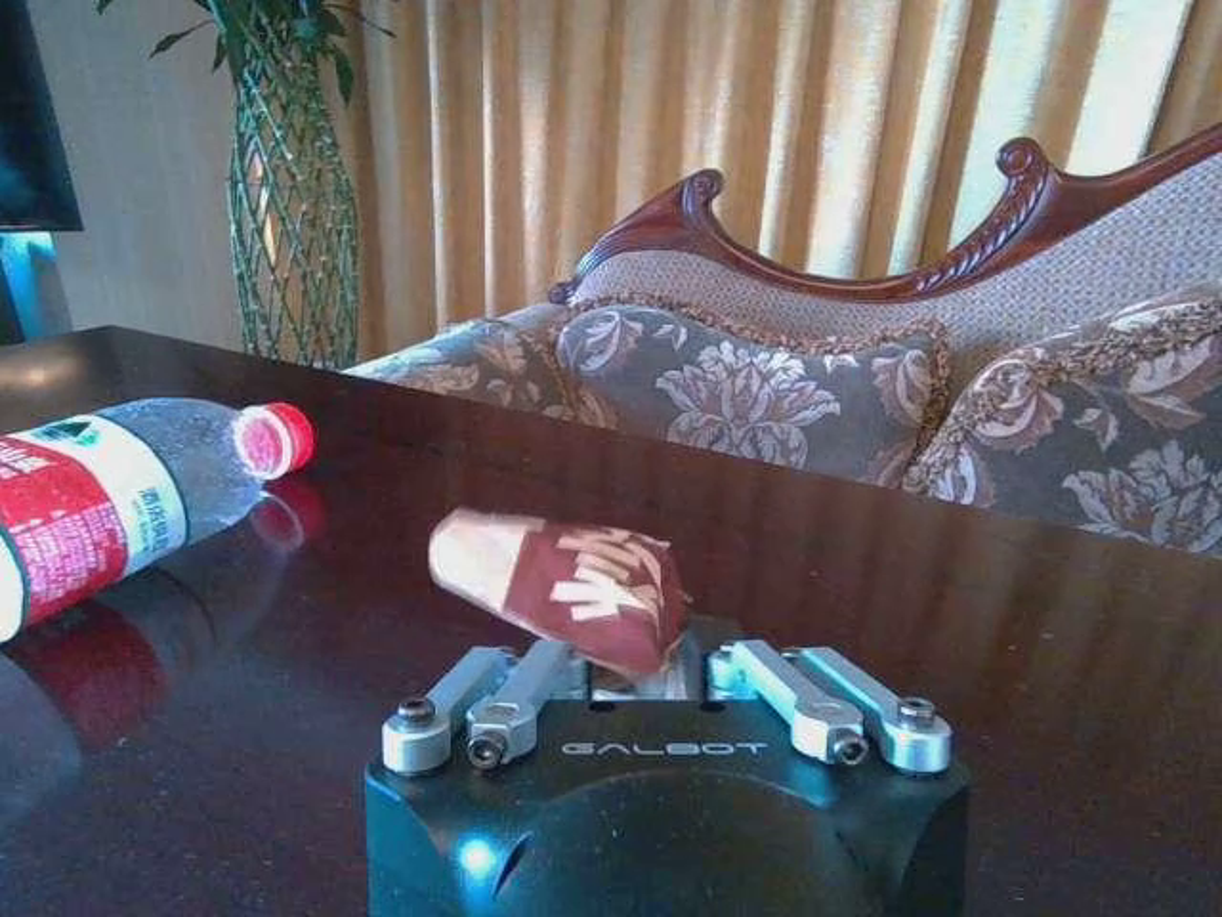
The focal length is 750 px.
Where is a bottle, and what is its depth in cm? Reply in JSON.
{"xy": [107, 488], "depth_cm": 24.2}
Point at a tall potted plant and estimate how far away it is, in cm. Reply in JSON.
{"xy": [291, 186], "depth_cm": 181.4}
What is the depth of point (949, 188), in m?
1.77
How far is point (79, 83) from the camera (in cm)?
206.2
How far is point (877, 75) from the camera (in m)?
1.74
